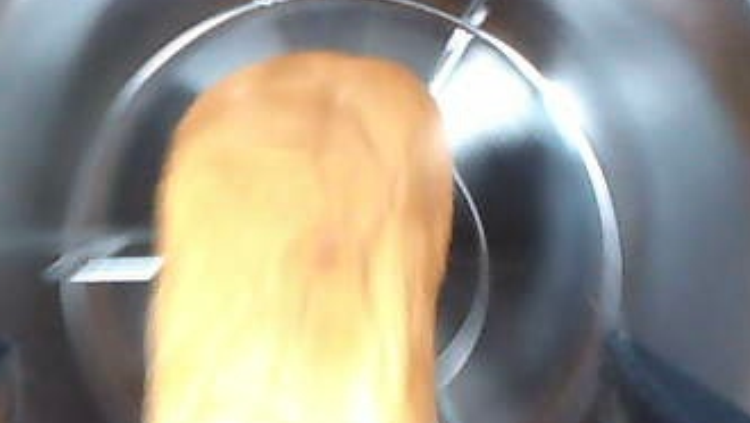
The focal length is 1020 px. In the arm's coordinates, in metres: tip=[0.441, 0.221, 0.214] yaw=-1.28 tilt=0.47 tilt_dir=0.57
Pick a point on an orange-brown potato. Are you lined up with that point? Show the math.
Orange-brown potato: at (296, 324)
Spot straight below the gripper: (344, 335)
Gap right in the image ≈ -0.008 m
Gap up in the image ≈ 0.002 m
Image right, in the arm's axes = (cos(yaw), sin(yaw)) = (cos(-1.28), sin(-1.28)) = (0.287, -0.958)
Image up, in the arm's axes = (-sin(yaw), cos(yaw)) = (0.958, 0.287)
Move = gap right · image right + gap up · image up = -0.008 · (0.287, -0.958) + 0.002 · (0.958, 0.287) = (0.000, 0.008) m
Goal = tip + move = (0.441, 0.221) + (0.000, 0.008) = (0.441, 0.229) m
Distance to move = √(0.000² + 0.008²) = 0.008 m
Lined up (within 0.02 m)? 0.008 < 0.02, so yes
